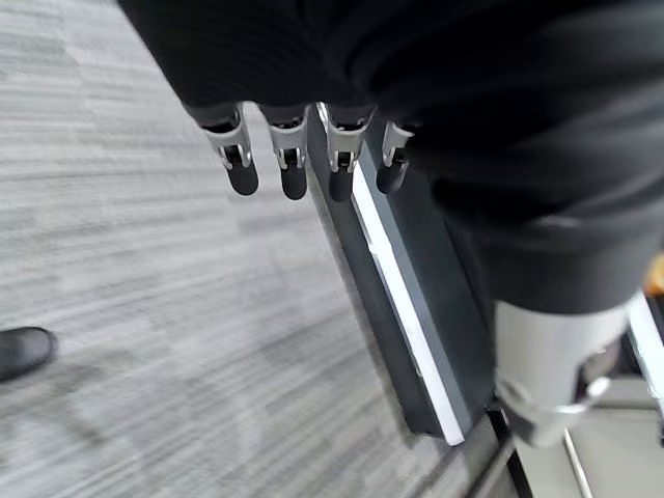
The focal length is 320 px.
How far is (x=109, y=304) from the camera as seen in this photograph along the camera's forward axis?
514 millimetres

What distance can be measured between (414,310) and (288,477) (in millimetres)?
412

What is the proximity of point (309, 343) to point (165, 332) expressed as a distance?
0.943 ft

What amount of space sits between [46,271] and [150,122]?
32.5 centimetres

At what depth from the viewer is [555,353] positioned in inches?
2.28

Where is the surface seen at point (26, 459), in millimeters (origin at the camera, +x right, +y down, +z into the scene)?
(-408, 250, 417)

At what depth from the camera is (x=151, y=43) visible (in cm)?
6.6

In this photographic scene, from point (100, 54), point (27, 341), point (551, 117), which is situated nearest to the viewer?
point (551, 117)

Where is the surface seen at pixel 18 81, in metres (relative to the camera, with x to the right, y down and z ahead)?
(-0.512, -0.300, 0.508)

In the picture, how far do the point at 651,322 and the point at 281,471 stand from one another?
0.661 metres

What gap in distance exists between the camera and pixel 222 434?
1.856ft

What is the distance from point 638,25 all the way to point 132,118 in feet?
2.438

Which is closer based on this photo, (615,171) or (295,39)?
(615,171)

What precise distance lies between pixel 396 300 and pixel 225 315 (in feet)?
1.188

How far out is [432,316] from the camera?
741mm

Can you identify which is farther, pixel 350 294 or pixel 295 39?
pixel 350 294

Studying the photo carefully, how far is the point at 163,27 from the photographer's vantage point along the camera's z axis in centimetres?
6.1

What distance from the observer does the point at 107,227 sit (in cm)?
53.7

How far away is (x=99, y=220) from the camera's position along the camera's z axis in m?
0.533

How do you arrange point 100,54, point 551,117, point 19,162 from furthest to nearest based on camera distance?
point 100,54
point 19,162
point 551,117

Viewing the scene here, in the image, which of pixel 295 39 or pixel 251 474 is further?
pixel 251 474

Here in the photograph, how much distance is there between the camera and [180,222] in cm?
60.9

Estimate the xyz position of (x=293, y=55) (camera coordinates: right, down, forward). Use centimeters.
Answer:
(-0.9, -4.4, 6.7)
